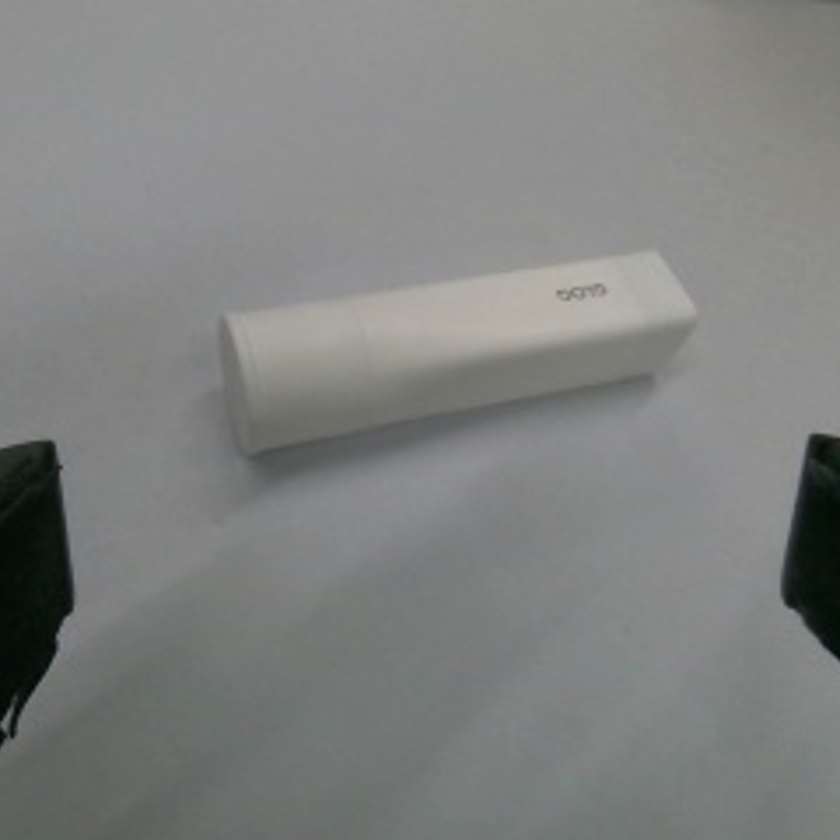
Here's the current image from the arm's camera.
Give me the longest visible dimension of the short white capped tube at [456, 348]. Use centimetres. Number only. 9.1
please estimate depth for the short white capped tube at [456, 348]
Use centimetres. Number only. 13.6
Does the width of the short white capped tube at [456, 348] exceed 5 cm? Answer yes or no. no
